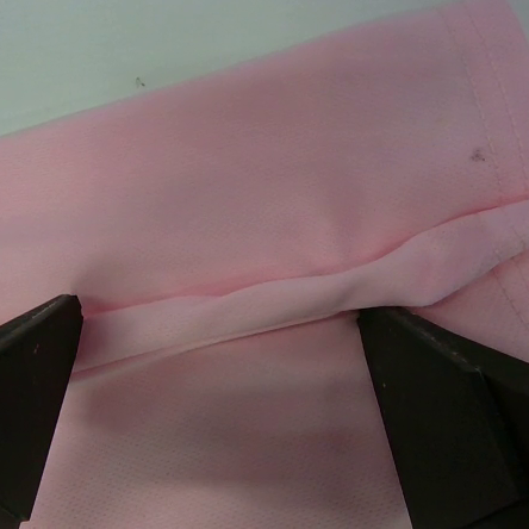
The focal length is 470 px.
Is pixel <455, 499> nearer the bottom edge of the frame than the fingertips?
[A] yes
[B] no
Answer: [A]
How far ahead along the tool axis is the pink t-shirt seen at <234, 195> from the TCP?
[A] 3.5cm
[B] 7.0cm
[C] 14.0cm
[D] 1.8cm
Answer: [A]
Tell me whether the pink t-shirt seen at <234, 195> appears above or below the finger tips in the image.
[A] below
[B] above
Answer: [B]
